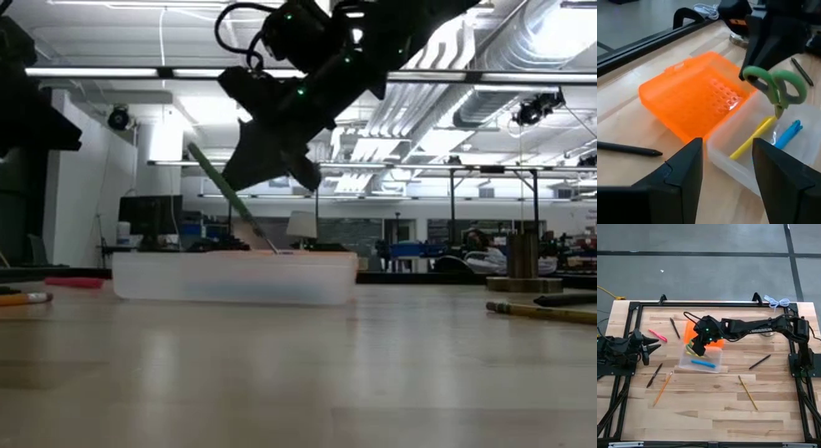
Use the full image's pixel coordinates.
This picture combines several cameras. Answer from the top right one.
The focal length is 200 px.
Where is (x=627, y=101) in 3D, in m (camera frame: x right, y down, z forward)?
(-0.142, -0.018, 0.353)

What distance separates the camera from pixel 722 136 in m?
0.32

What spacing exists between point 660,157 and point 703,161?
0.06 metres

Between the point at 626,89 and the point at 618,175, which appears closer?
the point at 618,175

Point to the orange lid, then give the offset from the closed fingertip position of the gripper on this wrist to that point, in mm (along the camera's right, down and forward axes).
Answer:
[689,100], offset (-48, -41, 266)

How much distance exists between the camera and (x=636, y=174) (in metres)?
0.26

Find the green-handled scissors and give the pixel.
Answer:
(779, 88)

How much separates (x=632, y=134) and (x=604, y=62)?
0.19 metres

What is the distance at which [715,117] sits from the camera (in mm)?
357

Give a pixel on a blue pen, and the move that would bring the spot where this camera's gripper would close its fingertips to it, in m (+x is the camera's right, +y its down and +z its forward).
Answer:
(785, 133), offset (0.121, 0.017, 0.235)

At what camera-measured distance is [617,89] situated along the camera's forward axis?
0.37 metres

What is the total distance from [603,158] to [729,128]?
190 mm

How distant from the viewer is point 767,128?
35.1 centimetres

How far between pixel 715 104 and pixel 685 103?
0.06m

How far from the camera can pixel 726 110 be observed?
1.225 ft

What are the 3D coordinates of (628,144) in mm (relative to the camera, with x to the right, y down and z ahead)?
(-115, 47, 290)

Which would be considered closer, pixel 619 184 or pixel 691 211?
pixel 691 211

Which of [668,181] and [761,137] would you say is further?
[761,137]

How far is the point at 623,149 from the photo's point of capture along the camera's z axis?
27.6 cm

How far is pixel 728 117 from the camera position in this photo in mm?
351

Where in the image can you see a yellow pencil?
(756,134)
